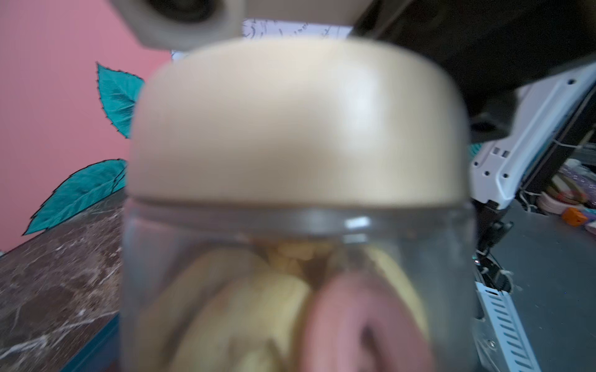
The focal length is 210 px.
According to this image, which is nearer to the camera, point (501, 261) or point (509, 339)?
point (509, 339)

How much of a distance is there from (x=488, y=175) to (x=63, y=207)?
817 mm

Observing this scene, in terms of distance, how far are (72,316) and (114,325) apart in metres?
0.073

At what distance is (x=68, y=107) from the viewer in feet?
1.491

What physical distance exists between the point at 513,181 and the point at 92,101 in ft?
2.672

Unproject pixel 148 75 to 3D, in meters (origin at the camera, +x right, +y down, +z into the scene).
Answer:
(-0.415, -0.284, 0.603)

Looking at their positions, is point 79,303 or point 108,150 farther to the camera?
point 108,150

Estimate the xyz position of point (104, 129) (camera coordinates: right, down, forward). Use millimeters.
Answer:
(-471, -119, 522)

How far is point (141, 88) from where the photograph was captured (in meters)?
0.588

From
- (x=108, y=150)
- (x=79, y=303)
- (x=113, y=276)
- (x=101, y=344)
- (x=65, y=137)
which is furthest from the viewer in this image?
(x=108, y=150)

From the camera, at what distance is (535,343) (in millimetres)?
295

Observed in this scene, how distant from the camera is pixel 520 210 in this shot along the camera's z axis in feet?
1.744

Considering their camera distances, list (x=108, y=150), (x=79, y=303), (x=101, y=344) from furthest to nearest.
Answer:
(x=108, y=150)
(x=79, y=303)
(x=101, y=344)

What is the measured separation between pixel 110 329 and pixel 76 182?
1.238 ft

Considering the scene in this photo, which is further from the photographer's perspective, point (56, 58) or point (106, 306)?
point (56, 58)

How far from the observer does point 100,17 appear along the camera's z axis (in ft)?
1.569

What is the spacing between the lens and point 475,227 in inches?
12.50

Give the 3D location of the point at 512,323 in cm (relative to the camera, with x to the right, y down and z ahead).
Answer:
(33.0, 20.2, 31.3)

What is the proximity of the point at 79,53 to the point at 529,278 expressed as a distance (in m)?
0.995

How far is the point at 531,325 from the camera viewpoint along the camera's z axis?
313 millimetres

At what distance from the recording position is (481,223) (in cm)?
31.0

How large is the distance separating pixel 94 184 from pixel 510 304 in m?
0.887

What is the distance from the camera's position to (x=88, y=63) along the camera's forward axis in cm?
47.2
